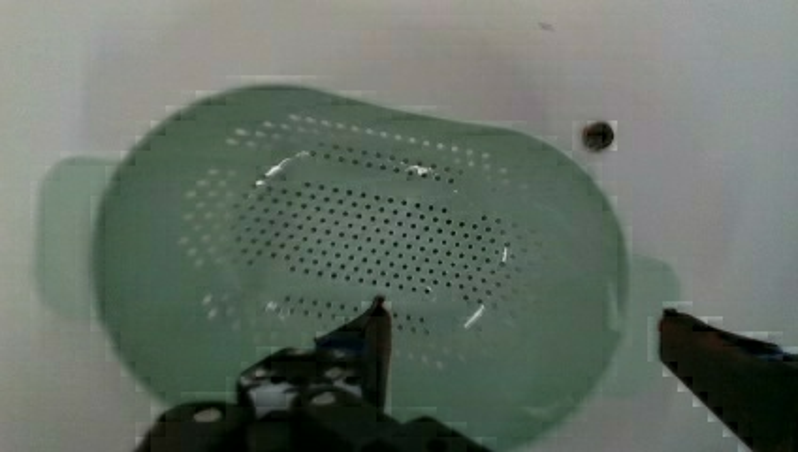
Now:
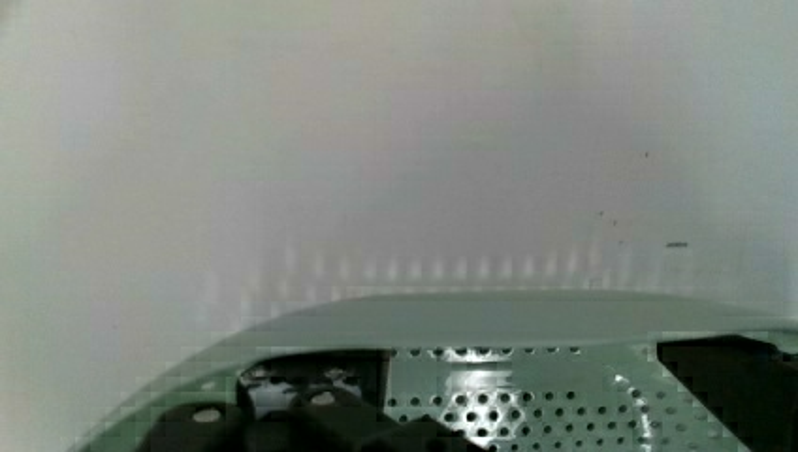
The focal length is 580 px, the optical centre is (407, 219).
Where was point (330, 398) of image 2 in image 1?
on the gripper
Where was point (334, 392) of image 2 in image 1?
on the gripper
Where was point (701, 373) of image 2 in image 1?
on the gripper
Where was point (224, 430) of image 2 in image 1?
on the gripper
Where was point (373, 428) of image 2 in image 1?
on the gripper
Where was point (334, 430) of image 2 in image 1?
on the gripper
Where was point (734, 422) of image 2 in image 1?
on the gripper
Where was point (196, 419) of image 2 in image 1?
on the gripper
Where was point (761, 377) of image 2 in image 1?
on the gripper
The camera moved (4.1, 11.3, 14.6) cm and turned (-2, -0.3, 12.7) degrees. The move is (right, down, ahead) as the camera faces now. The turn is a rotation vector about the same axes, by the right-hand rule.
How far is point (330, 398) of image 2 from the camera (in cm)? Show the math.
Same point in image 1: it moves with the camera, so can't triangulate
Depth ~ 10.2 cm
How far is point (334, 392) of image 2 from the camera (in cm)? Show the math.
Same point in image 1: it moves with the camera, so can't triangulate
Depth ~ 10.4 cm
